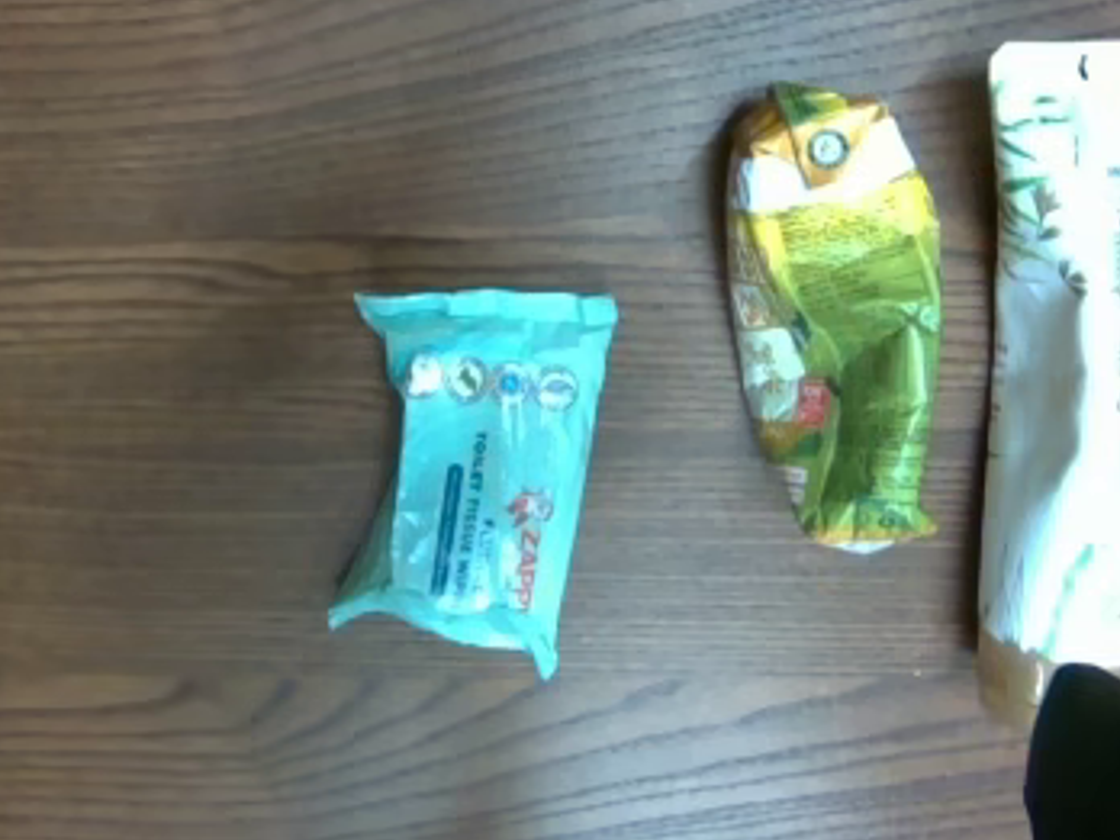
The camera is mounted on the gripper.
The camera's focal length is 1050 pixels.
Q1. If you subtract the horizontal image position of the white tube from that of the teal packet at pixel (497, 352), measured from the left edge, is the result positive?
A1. No.

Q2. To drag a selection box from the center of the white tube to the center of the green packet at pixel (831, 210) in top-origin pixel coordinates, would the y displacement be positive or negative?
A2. Negative.

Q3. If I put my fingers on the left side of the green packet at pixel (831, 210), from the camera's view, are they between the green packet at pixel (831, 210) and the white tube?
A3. No.

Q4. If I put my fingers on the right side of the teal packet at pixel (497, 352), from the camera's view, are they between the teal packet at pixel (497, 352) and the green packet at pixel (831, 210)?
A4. Yes.

